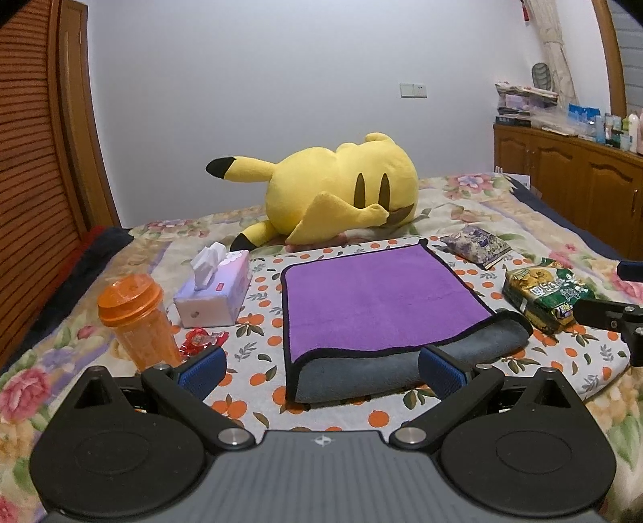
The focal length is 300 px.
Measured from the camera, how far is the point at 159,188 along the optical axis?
5.268 feet

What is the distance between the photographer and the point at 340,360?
30.3 cm

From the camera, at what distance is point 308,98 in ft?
4.828

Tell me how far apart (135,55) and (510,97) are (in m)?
2.344

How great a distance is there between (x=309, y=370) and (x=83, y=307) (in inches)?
21.34

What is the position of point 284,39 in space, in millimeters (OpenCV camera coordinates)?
(-227, -1345, 1275)

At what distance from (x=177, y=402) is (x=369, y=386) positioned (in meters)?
0.250

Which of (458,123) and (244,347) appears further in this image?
(458,123)

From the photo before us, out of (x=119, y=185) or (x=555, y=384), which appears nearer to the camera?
(x=555, y=384)

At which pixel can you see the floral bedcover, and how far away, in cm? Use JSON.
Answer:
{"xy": [502, 209], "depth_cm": 80.1}

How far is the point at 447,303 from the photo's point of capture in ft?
1.371

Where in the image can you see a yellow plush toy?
[342,189]

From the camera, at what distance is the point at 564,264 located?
0.505m

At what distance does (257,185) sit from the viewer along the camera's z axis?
1687 mm

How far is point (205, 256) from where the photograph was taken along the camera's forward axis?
1.343ft

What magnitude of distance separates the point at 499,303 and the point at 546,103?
1.803m

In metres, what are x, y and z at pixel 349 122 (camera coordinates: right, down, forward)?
(0.141, -0.905, 1.566)

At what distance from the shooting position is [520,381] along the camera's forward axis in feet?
0.275

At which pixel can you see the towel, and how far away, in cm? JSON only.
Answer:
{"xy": [378, 298], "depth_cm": 45.1}

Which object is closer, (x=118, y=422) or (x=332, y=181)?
(x=118, y=422)

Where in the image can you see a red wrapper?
(199, 340)

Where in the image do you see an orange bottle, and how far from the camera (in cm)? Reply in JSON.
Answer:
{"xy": [137, 322], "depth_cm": 26.2}

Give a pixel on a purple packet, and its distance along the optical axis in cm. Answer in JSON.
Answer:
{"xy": [476, 246], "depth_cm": 51.8}
